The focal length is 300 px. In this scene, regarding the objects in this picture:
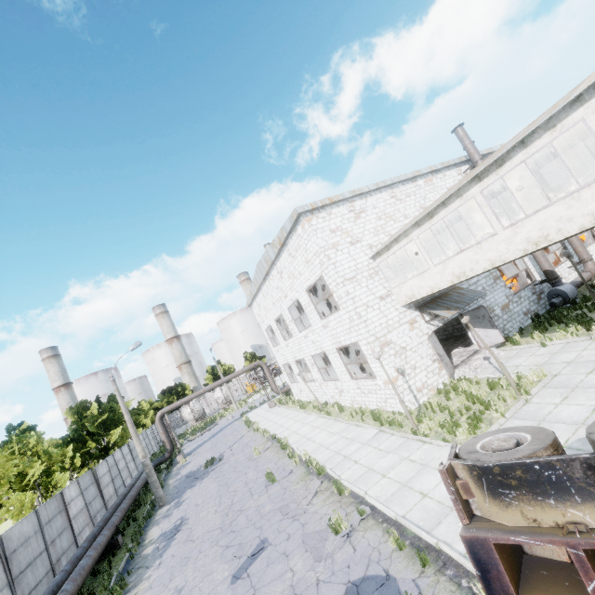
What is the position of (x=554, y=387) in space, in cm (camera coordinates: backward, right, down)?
(-1016, 878, 306)

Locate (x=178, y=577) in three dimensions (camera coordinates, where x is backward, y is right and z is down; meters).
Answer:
(-10.19, -4.06, 9.60)

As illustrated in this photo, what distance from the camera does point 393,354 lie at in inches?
575

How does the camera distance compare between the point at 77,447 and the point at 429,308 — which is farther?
the point at 77,447

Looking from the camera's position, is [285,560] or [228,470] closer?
[285,560]

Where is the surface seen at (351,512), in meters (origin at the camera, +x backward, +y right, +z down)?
(-9.02, 1.65, 6.53)

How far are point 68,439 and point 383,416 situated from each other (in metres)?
42.1

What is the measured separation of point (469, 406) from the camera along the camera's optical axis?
11.4 metres

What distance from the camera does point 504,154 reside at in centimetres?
895

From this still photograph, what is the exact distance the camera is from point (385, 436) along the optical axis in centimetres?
1282

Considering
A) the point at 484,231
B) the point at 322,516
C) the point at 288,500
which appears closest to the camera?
the point at 322,516

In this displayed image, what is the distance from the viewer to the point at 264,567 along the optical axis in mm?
8578

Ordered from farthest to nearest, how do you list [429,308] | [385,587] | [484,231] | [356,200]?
[484,231] → [356,200] → [429,308] → [385,587]

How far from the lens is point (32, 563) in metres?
13.6

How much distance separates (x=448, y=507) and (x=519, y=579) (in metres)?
4.39

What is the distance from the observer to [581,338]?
12.4 meters

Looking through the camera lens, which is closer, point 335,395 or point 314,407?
point 335,395

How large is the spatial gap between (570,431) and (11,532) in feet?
70.9

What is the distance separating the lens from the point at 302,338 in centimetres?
2231

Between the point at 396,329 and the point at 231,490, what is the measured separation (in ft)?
39.1

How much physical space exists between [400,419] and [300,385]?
48.5ft

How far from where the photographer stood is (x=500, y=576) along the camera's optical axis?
3471 mm

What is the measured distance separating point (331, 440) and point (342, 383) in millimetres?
4361
